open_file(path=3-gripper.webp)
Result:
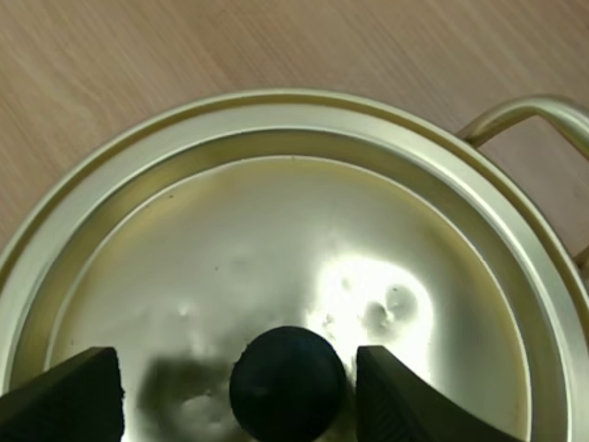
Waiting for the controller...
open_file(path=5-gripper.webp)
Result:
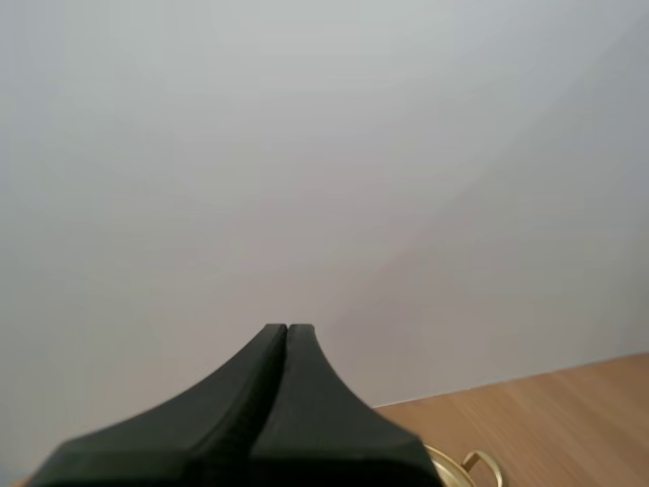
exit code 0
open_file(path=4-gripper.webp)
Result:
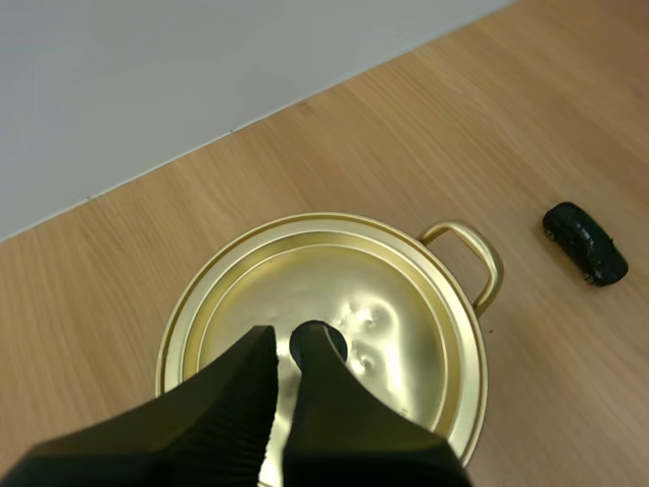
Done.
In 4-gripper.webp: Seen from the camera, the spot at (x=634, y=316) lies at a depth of 0.279 metres.
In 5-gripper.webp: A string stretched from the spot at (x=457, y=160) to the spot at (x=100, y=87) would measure 0.420 metres.
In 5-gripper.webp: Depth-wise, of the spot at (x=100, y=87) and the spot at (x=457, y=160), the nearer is the spot at (x=100, y=87).
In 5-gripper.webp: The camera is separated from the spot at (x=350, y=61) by 0.454 metres.
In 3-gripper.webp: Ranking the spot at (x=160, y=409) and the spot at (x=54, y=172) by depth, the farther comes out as the spot at (x=54, y=172).
